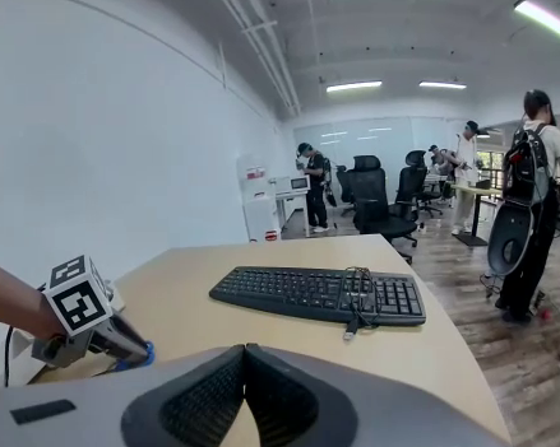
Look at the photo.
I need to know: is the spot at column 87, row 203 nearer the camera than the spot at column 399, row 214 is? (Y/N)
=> Y
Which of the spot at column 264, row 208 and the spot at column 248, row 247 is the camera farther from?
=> spot at column 264, row 208
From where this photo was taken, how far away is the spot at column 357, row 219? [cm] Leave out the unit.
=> 200.5
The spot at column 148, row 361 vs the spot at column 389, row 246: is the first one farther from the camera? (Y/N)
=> N
